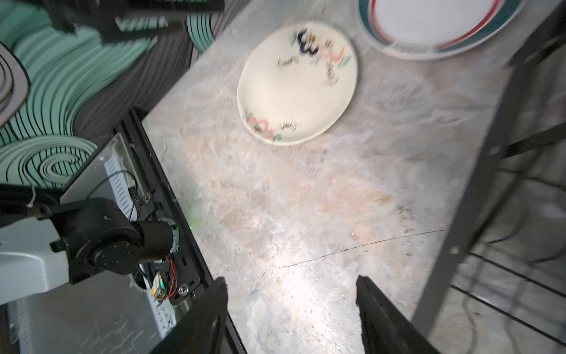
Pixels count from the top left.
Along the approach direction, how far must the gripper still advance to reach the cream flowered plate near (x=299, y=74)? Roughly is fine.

31 centimeters from the fingertips.

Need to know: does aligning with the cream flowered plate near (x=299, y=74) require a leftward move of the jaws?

no

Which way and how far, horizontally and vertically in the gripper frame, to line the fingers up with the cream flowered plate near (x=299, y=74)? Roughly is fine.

Move the gripper 2 centimeters right and 8 centimeters up.

